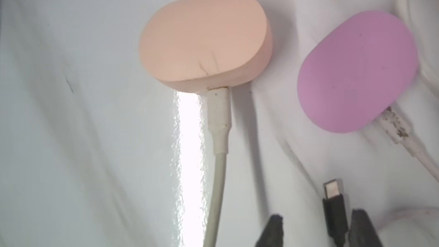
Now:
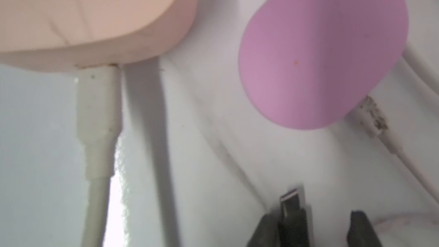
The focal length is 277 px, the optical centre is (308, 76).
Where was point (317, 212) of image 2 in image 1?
[353, 197]
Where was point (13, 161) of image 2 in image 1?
[171, 145]
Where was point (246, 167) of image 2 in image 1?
[303, 159]
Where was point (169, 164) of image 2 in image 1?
[254, 153]
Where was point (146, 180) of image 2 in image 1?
[241, 163]
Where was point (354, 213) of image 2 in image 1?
on the gripper
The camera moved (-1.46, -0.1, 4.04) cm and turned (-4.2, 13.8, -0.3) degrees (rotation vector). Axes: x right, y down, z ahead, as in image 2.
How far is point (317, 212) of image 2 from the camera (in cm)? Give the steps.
Match in image 1: (353, 197)
Lens distortion: small, but non-square pixels can throw off triangulation
Depth ≈ 10.0 cm
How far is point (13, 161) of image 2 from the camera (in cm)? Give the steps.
Match in image 1: (171, 145)
Lens distortion: small, but non-square pixels can throw off triangulation
Depth ≈ 8.1 cm
